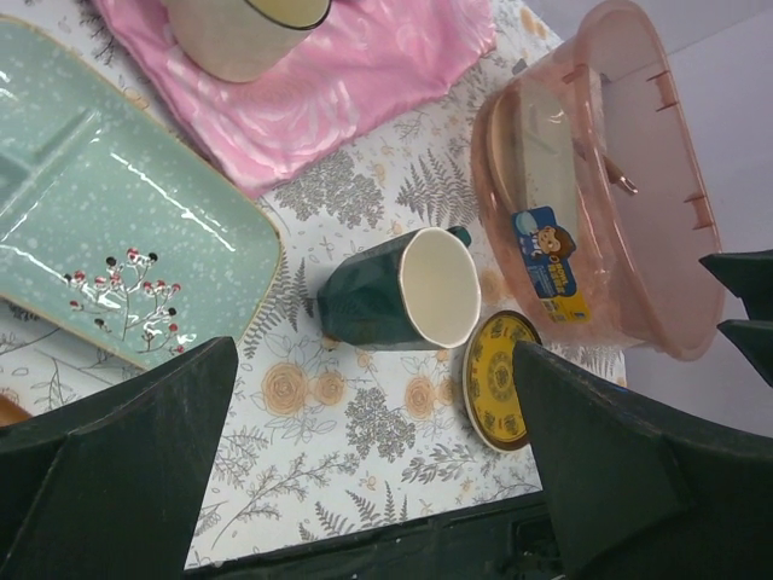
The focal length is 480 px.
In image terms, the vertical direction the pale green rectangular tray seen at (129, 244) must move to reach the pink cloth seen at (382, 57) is up.
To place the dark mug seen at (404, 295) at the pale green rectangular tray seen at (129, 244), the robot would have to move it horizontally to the left in the image.
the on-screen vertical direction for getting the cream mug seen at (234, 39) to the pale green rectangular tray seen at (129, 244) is down
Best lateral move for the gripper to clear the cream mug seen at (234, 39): right.
